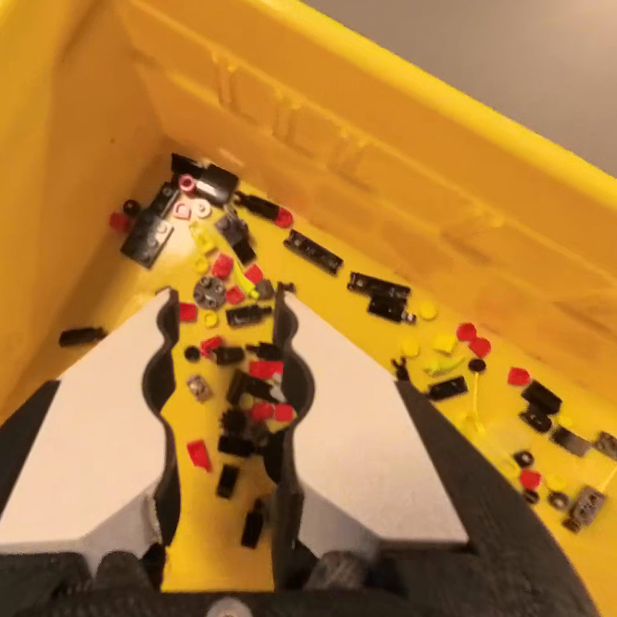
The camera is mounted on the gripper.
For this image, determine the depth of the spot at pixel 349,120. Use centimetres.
13.2 cm
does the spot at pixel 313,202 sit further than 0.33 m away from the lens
no
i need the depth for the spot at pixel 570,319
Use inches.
6.8 in
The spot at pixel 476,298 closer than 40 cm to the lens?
yes
